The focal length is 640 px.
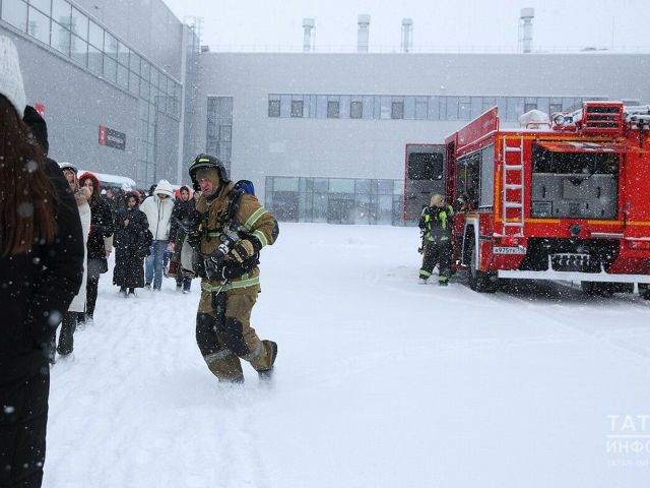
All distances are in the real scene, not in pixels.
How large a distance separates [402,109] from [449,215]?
1137 inches

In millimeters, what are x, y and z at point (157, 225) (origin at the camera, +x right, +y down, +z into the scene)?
(-2628, -295, 10062)

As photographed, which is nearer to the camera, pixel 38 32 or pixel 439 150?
pixel 439 150

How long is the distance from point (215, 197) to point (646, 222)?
23.5ft

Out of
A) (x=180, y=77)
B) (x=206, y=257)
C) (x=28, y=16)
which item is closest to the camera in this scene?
(x=206, y=257)

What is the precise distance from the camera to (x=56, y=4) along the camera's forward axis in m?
22.0

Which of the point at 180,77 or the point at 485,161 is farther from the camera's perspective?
the point at 180,77

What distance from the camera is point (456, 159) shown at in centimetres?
1261

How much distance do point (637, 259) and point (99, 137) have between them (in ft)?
73.4

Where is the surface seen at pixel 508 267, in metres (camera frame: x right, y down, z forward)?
(2.79, 0.36, 9.66)

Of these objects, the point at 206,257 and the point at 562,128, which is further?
the point at 562,128

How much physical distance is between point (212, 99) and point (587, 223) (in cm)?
3475

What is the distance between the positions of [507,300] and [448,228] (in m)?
2.28

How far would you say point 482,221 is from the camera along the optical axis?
10175mm

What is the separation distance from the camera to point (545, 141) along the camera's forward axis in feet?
31.0

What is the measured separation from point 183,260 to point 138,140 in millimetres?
28472

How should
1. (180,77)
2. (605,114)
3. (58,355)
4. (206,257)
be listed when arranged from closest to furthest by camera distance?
(206,257), (58,355), (605,114), (180,77)

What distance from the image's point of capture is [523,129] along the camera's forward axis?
31.6ft

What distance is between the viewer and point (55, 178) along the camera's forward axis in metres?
2.08

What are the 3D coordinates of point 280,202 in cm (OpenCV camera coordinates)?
(-285, -266, 4120)

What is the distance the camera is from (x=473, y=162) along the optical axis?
1121 cm

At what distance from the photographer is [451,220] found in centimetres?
1200

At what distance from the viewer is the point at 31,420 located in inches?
80.4
